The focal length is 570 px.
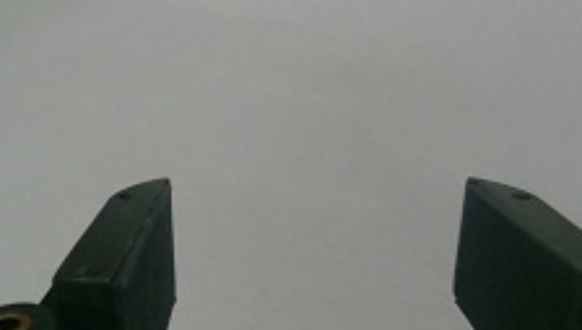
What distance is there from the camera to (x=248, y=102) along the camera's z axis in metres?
0.249

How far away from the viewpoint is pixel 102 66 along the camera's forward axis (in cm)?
28.1

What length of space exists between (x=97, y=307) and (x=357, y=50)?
0.665 feet

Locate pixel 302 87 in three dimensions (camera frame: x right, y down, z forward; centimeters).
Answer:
(0.5, -3.3, 24.8)

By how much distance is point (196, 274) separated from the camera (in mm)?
209

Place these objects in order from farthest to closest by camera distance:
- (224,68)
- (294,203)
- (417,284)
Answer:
(224,68)
(294,203)
(417,284)

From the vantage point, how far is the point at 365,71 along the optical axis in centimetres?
24.5

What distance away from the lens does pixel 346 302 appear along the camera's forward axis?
193 mm

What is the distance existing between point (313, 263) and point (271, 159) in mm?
49

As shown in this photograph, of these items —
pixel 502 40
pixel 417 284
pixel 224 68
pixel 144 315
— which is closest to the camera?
pixel 144 315

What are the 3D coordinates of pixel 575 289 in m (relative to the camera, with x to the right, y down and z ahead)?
(0.036, 0.016, 0.072)

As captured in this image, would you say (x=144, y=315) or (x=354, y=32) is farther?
(x=354, y=32)

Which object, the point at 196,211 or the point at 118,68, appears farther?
the point at 118,68

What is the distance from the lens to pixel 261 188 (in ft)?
0.736

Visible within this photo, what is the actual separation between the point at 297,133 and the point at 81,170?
0.321ft

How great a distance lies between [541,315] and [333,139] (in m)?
0.156

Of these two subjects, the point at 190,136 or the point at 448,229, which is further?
the point at 190,136

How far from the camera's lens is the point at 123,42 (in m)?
0.287

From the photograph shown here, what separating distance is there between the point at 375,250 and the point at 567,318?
0.422ft

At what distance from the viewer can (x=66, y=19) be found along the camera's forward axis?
0.307 metres

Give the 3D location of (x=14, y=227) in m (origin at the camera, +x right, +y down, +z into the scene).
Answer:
(-0.121, 0.027, 0.239)

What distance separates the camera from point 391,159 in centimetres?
22.0

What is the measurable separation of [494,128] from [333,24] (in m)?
0.089
